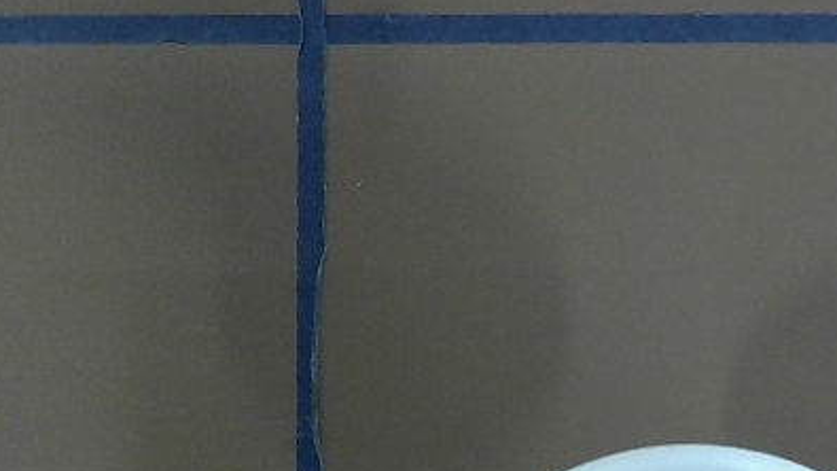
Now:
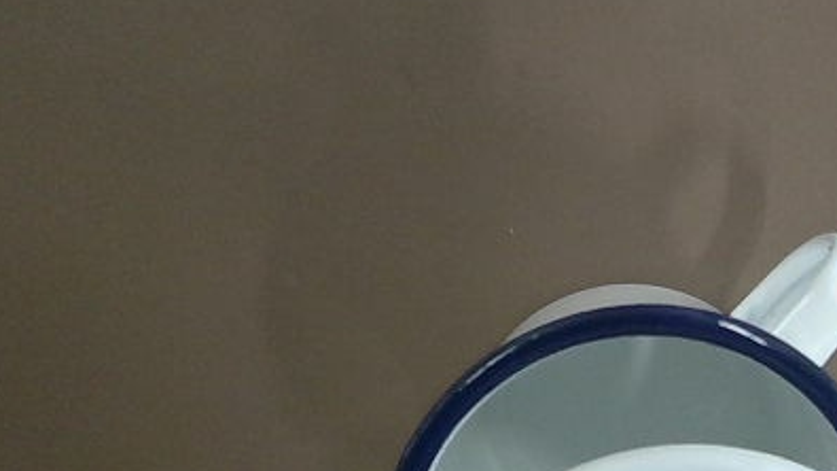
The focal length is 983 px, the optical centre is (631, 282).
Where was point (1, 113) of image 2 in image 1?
[465, 320]
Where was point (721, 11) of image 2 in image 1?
out of view
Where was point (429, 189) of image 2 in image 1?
out of view
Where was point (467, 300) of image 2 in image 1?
out of view
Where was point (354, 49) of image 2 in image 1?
[764, 229]
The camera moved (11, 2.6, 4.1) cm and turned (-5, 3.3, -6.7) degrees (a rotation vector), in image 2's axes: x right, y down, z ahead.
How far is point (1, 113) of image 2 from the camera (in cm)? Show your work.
Same point in image 1: (465, 320)
Lens distortion: small
With the camera's turn undone = (465, 320) rotated by (5, -3.3, 6.7) degrees = (408, 211)
Parallax in x = 408 − 1 = 407 px
Pixels from centre = 408 − 631 = -223 px
Depth = (focal length × move right − pixels from centre × move ahead) ÷ parallax = (983 × 11 − (-223) × 4.1) ÷ 407 = (10813 − (-914.3)) ÷ 407 = 11727.3 ÷ 407 = 28.8 cm
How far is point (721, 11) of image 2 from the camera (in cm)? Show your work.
Same point in image 1: out of view, so can't triangulate
Estimated depth ≈ 29.0 cm
